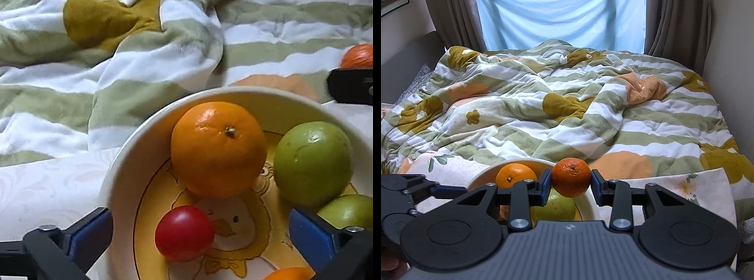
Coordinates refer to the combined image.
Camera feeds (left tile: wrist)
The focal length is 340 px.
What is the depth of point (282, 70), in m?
0.54
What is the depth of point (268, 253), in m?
0.20
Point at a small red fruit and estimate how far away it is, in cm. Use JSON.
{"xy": [184, 232], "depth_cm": 17.4}
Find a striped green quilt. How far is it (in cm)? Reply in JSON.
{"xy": [64, 9], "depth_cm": 50.6}
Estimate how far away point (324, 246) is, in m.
0.11
